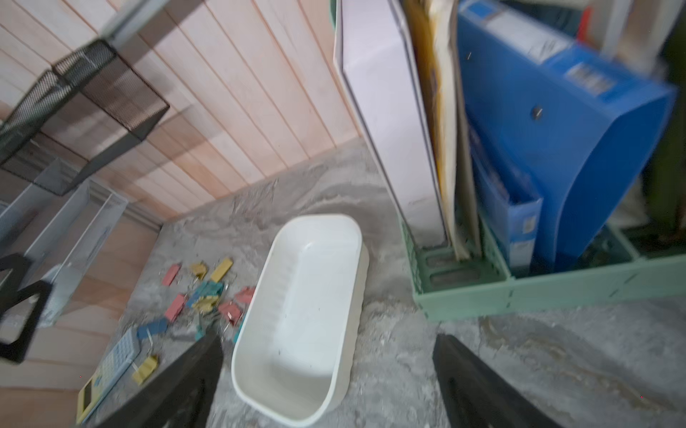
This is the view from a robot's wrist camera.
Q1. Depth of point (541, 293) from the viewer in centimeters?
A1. ~21.9 centimetres

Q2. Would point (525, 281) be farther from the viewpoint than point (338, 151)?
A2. no

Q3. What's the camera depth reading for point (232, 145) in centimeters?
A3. ~62.5 centimetres

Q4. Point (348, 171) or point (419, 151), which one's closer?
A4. point (419, 151)

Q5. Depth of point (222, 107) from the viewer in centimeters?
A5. ~54.9 centimetres

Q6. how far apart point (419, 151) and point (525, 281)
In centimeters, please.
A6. ~13.8 centimetres

